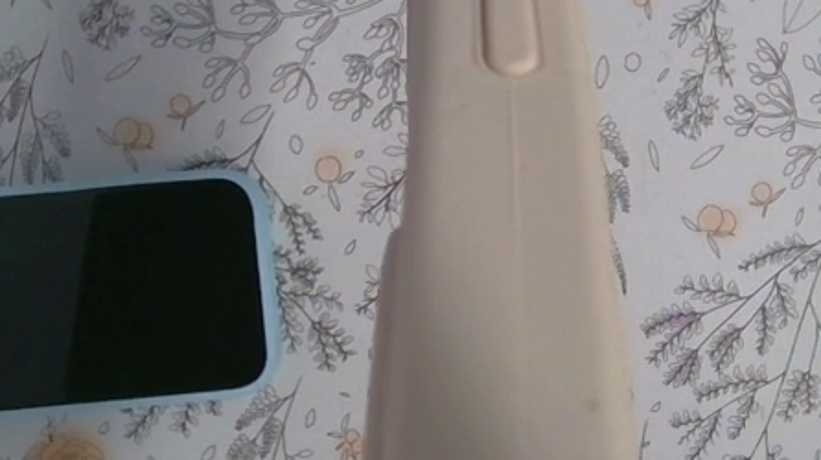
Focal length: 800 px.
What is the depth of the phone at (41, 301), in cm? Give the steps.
Real size ≈ 7.2 cm
Edge pixels: (32, 188), (51, 408)
Size in pixels = √((51 - 32)² + (408 - 188)²) = 221 px
Distance from the camera = focal length × real size / size in pixels = 800 × 7.2 / 221 = 26.1 cm
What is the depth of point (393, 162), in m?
0.274
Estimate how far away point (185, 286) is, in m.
0.261
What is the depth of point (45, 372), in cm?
26.0
